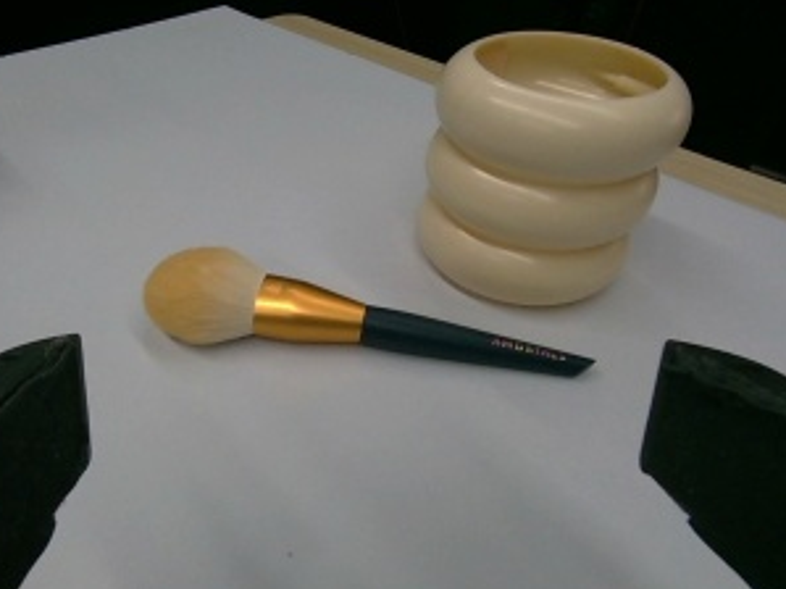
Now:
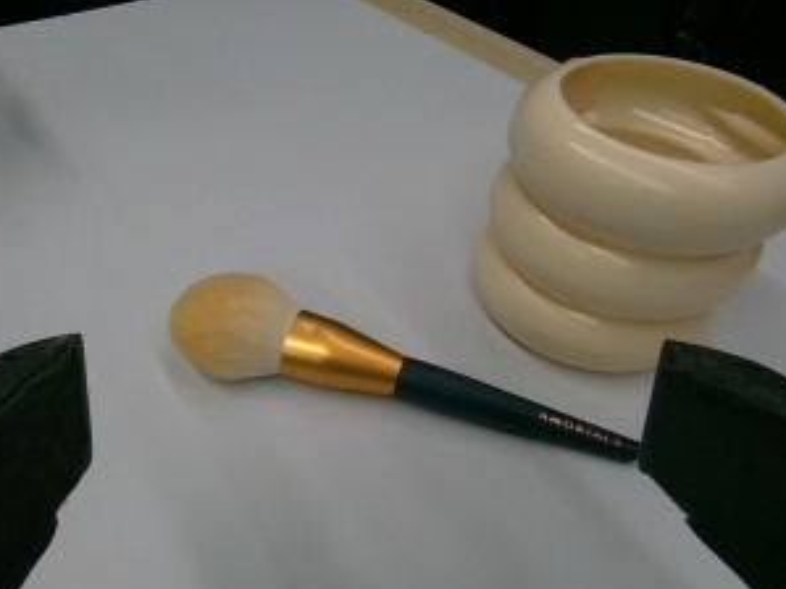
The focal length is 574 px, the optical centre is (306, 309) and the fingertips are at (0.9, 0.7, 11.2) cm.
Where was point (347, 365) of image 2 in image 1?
[315, 318]
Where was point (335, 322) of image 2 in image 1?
[299, 281]
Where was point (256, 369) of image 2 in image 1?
[230, 329]
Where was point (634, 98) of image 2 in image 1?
[537, 70]
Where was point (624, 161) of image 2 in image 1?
[536, 105]
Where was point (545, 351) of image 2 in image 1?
[490, 293]
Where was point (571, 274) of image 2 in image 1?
[506, 216]
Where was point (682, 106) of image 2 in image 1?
[576, 74]
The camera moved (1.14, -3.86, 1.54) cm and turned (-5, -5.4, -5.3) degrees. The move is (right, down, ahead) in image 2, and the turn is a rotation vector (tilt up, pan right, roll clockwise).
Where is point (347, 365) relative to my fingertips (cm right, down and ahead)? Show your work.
Same point in image 1: (315, 318)
Lens distortion: small
Corrected for the turn = (315, 318) rotated by (5, 5.4, 5.3) degrees = (371, 271)
Disparity in y = 271 - 365 = -94 px
Pixels from centre = 271 - 309 = -38 px
Depth = (focal length * move down - pixels from centre * move ahead) / disparity = (574 * (-3.86) - (-38) * 1.54) / (-94) = (-2215.64 - (-58.52)) / (-94) = -2157.12 / (-94) = 22.9 cm
Right of the camera = (x - centre x) * depth / focal length = (347 - 306) * 22.9 / 574 = 1.6 cm
Down from the camera = (y - centre y) * depth / focal length = (365 - 309) * 22.9 / 574 = 2.2 cm
Offset = (right, down, depth) - fingertips = (1.6, 2.2, 22.9) - (0.9, 0.7, 11.2) = (0.7, 1.5, 11.7) cm
Would closing now pinch that exact spot? no
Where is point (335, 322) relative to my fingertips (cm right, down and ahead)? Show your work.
Same point in image 1: (299, 281)
Lens distortion: small
Corrected for the turn = (299, 281) rotated by (5, 5.4, 5.3) degrees = (358, 232)
Disparity in y = 232 - 322 = -90 px
Pixels from centre = 232 - 309 = -77 px
Depth = (focal length * move down - pixels from centre * move ahead) / disparity = (574 * (-3.86) - (-77) * 1.54) / (-90) = (-2215.64 - (-118.58)) / (-90) = -2097.06 / (-90) = 23.3 cm
Right of the camera = (x - centre x) * depth / focal length = (335 - 306) * 23.3 / 574 = 1.2 cm
Down from the camera = (y - centre y) * depth / focal length = (322 - 309) * 23.3 / 574 = 0.5 cm
Offset = (right, down, depth) - fingertips = (1.2, 0.5, 23.3) - (0.9, 0.7, 11.2) = (0.3, -0.2, 12.1) cm
Would closing now pinch that exact spot? no
